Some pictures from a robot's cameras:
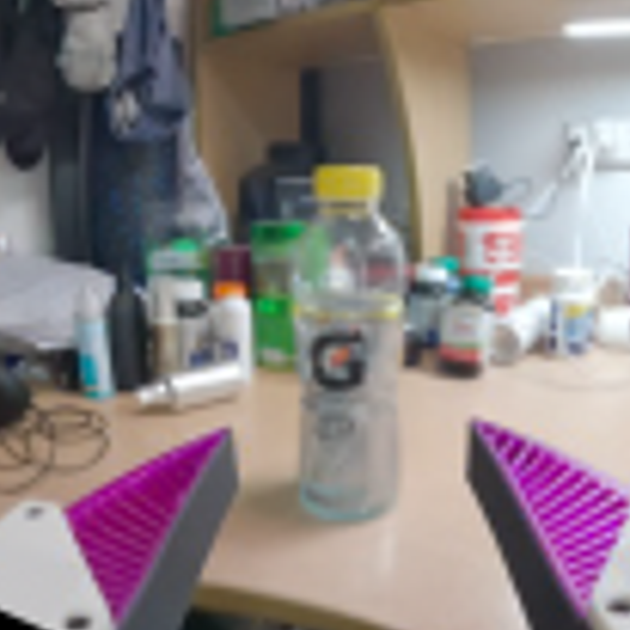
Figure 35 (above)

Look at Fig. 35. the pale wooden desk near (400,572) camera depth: 28.6 centimetres
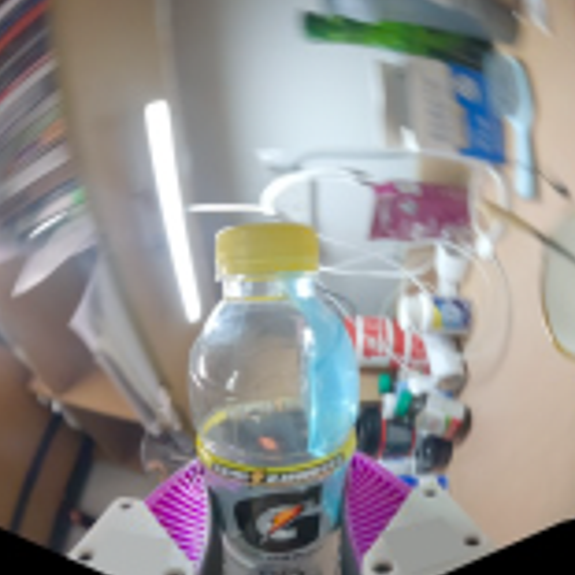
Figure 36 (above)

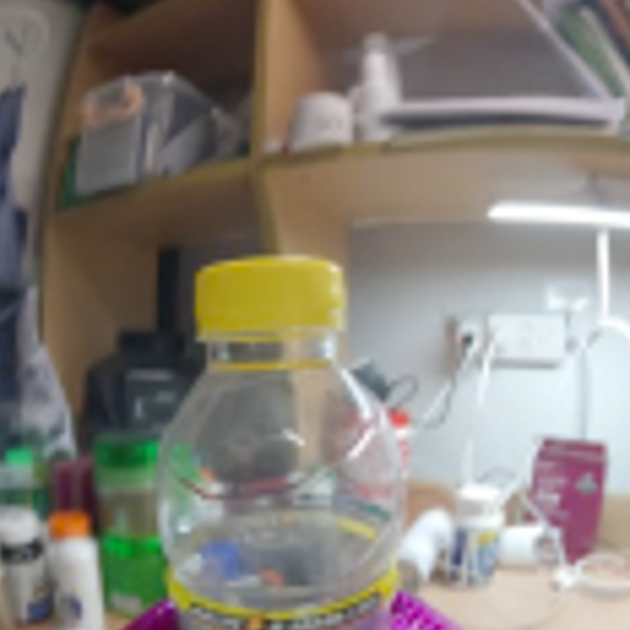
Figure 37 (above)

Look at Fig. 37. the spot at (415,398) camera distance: 77.6 centimetres
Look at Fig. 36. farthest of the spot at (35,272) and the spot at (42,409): the spot at (42,409)
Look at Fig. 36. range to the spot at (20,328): 47.8 centimetres
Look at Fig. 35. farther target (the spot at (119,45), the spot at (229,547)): the spot at (119,45)
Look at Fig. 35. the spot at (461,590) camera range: 26.2 centimetres
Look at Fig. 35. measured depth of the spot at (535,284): 80.8 centimetres
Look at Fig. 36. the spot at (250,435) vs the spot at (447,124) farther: the spot at (447,124)
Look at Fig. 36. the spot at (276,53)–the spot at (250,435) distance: 62.9 centimetres
